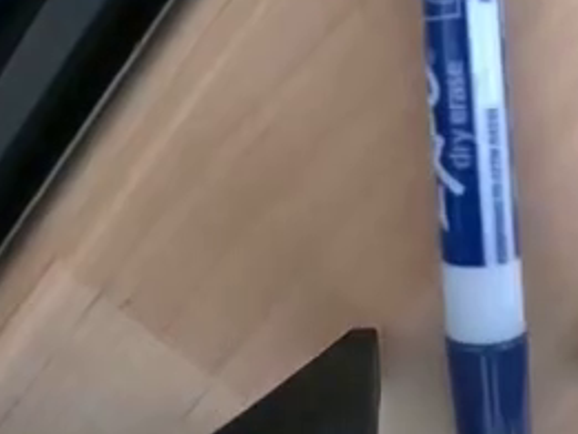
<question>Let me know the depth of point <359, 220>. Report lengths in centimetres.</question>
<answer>10.5 centimetres</answer>
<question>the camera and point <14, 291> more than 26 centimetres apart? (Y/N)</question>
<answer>N</answer>
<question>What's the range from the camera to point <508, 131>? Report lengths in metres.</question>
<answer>0.092 metres</answer>
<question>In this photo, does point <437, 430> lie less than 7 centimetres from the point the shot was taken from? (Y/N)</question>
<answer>N</answer>
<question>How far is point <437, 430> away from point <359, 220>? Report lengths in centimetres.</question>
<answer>3.6 centimetres</answer>
